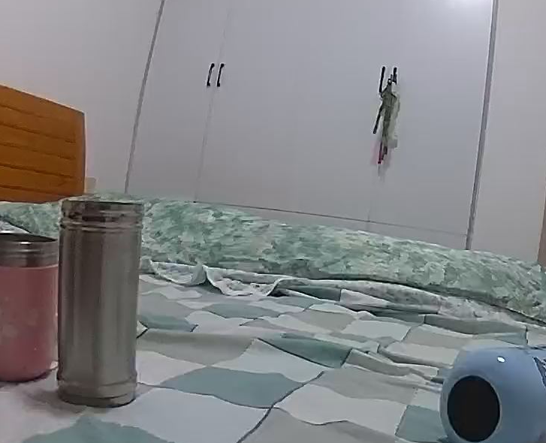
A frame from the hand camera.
Input: depth of the spot at pixel (154,42)
Answer in metres.
Output: 2.91
Input: Order the spot at pixel (262,340) and the spot at pixel (211,195) by distance to the camera: which is closest?
Output: spot at pixel (262,340)
Input: From where the camera is, is the spot at pixel (397,74) the more distant one compared to the spot at pixel (223,363)?
Output: Yes
Input: What distance is the spot at pixel (30,135) from the camera at in metres?
Output: 2.13
Input: What is the depth value of the spot at pixel (315,140) in metres?
Output: 2.51
